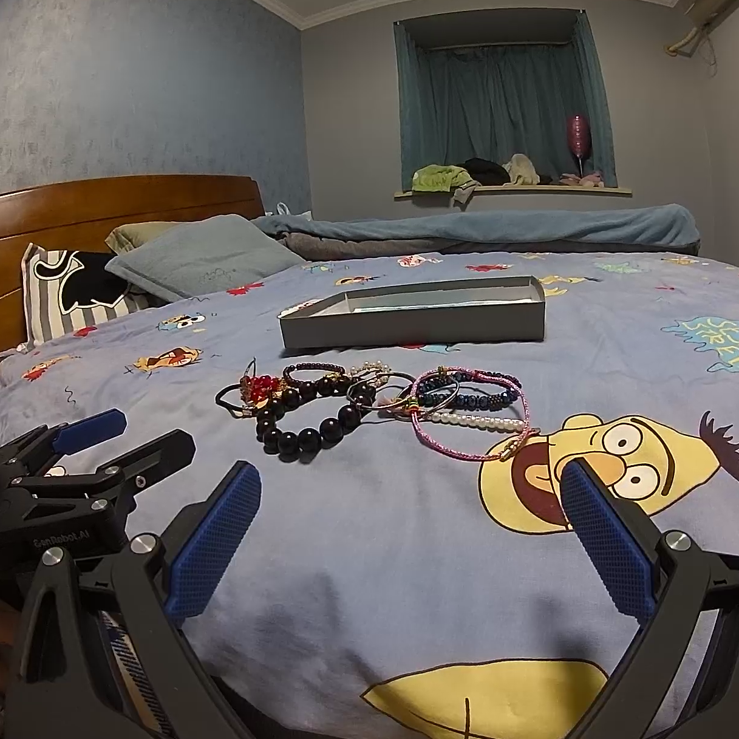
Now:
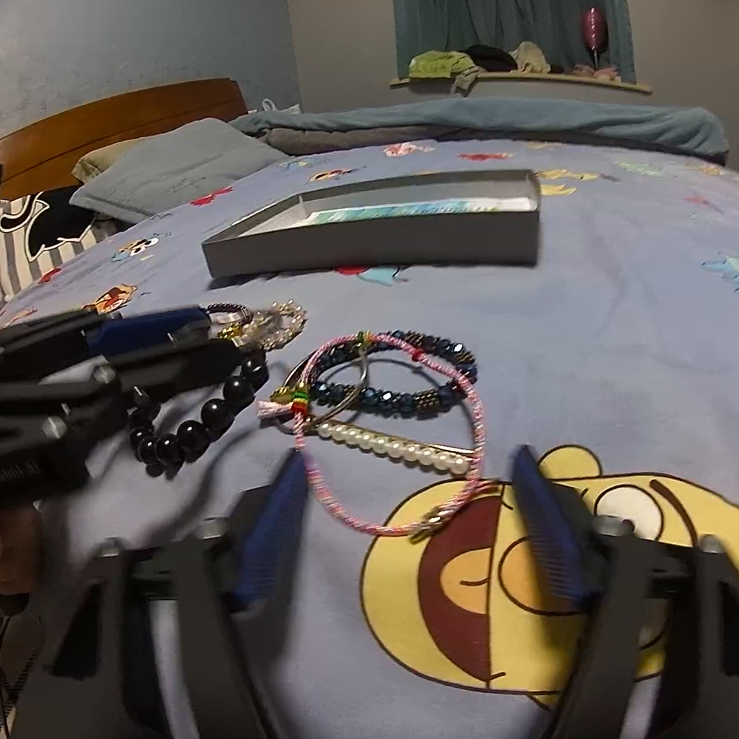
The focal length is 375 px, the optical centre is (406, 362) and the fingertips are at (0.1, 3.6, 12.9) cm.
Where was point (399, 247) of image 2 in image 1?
[441, 329]
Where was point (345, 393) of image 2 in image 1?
[443, 398]
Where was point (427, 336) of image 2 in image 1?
[486, 371]
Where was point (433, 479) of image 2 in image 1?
[507, 435]
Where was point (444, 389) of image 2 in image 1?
[505, 393]
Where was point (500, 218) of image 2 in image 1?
[517, 307]
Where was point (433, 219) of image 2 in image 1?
[463, 309]
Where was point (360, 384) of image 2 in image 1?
[455, 393]
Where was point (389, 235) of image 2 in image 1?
[430, 322]
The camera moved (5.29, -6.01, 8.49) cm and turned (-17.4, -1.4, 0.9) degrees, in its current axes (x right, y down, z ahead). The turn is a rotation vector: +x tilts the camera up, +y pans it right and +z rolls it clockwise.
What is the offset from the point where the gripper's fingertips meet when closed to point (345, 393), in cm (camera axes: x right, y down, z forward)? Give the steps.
In image 1: (443, 398)
Lens distortion: small
Without the rotation = (443, 398) rotated by (17.4, 1.4, -0.9) degrees = (453, 282)
Parallax in y = 282 - 393 = -111 px
Pixels from centre = 282 - 362 = -80 px
Depth = (focal length * move down - pixels from centre * move ahead) / parallax = (375 * (-6.01) - (-80) * 8.49) / (-111) = (-2253.75 - (-679.2)) / (-111) = -1574.55 / (-111) = 14.2 cm
Right of the camera = (x - centre x) * depth / focal length = (345 - 406) * 14.2 / 375 = -2.3 cm
Down from the camera = (y - centre y) * depth / focal length = (393 - 362) * 14.2 / 375 = 1.2 cm
From the fingertips = (right, down, depth) - fingertips = (-2.3, 1.2, 14.2) - (0.1, 3.6, 12.9) = (-2.4, -2.4, 1.3) cm
Is that point where the fingertips would close? no
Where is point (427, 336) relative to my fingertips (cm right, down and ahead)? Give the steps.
In image 1: (486, 371)
Lens distortion: small
Without the rotation = (486, 371) rotated by (17.4, 1.4, -0.9) degrees = (498, 253)
Parallax in y = 253 - 336 = -83 px
Pixels from centre = 253 - 362 = -109 px
Depth = (focal length * move down - pixels from centre * move ahead) / parallax = (375 * (-6.01) - (-109) * 8.49) / (-83) = (-2253.75 - (-925.41)) / (-83) = -1328.34 / (-83) = 16.0 cm
Right of the camera = (x - centre x) * depth / focal length = (427 - 406) * 16.0 / 375 = 0.9 cm
Down from the camera = (y - centre y) * depth / focal length = (336 - 362) * 16.0 / 375 = -1.1 cm
From the fingertips = (right, down, depth) - fingertips = (0.9, -1.1, 16.0) - (0.1, 3.6, 12.9) = (0.8, -4.7, 3.1) cm
Is that point where the fingertips would close? no
